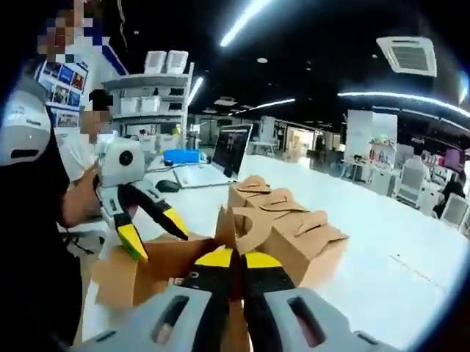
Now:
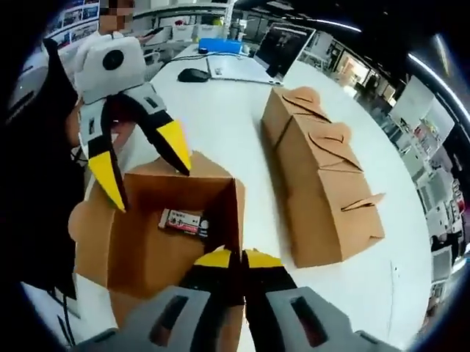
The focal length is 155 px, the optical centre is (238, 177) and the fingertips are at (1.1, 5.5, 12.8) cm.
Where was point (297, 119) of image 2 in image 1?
[250, 200]
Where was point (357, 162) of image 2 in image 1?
[302, 208]
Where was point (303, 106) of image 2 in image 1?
[253, 190]
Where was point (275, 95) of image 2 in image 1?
[232, 190]
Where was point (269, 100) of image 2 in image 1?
[229, 195]
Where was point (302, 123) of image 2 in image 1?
[254, 201]
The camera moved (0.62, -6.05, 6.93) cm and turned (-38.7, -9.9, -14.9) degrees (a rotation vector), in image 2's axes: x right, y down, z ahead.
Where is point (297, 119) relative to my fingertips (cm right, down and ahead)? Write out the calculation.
Same point in image 1: (250, 200)
Lens distortion: too large to triangulate
Estimated depth ≈ 19.6 cm
Right of the camera ≈ 8.3 cm
Down from the camera ≈ -8.2 cm
From the fingertips = (right, down, depth) - fingertips = (8.3, -8.2, 19.6) - (1.1, 5.5, 12.8) = (7.2, -13.7, 6.8) cm
Would closing now pinch that exact spot? no
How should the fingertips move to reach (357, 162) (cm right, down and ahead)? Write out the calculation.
Same point in image 1: (302, 208)
Lens distortion: too large to triangulate
Estimated depth ≈ 16.5 cm
Right of the camera ≈ 16.1 cm
Down from the camera ≈ -2.0 cm
From the fingertips = (right, down, depth) - fingertips = (16.1, -2.0, 16.5) - (1.1, 5.5, 12.8) = (15.0, -7.5, 3.7) cm
Would closing now pinch that exact spot? no
